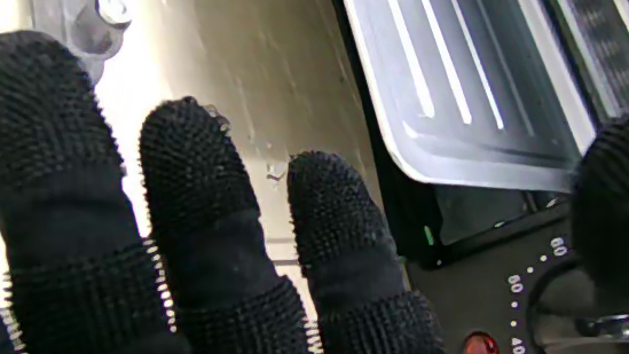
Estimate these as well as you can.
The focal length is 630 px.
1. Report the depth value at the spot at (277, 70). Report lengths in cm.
26.4 cm
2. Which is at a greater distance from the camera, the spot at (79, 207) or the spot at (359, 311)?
The spot at (359, 311)
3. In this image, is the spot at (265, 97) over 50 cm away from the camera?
No
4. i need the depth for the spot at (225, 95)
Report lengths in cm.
23.5 cm
